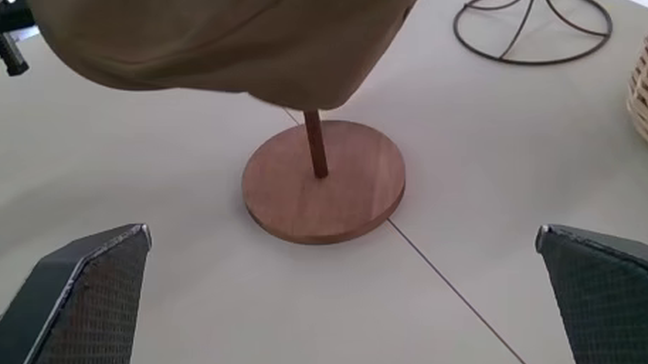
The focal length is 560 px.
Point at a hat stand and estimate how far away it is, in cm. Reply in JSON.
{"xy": [322, 190], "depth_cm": 47.6}
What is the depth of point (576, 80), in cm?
53.8
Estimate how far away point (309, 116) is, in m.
0.435
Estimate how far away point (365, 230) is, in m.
0.446
